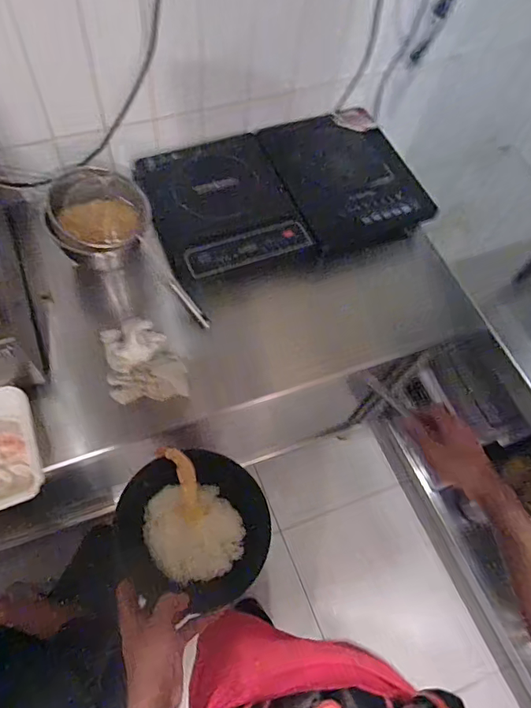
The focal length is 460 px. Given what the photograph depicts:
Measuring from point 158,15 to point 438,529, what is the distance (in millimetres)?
1548

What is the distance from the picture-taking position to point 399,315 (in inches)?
51.44

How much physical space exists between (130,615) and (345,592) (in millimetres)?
1205

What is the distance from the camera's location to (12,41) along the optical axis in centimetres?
78.4

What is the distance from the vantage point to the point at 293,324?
1.566m

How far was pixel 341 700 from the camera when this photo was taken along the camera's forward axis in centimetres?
42.9

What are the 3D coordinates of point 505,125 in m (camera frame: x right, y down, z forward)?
(0.859, -0.814, 1.816)

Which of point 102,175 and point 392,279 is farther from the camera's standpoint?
point 392,279

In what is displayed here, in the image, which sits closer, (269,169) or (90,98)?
(90,98)

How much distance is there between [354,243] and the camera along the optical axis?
1.297 meters

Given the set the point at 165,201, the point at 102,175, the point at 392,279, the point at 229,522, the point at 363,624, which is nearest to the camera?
the point at 229,522

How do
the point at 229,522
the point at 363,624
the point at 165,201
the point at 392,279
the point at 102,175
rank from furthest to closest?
1. the point at 363,624
2. the point at 392,279
3. the point at 165,201
4. the point at 102,175
5. the point at 229,522

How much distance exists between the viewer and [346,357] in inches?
59.09

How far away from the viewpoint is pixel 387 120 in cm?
130.2

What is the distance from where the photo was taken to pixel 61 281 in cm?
96.8

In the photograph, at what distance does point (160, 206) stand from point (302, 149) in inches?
13.86

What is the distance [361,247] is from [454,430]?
0.588m

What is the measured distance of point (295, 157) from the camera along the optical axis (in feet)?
3.637

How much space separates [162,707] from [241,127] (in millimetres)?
1131

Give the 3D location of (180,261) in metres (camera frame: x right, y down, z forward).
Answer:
(-0.211, -0.223, 1.137)

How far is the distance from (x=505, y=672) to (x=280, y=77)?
173.7 centimetres

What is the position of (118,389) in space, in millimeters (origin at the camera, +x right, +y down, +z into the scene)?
(-267, 66, 815)

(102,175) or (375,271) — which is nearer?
(102,175)
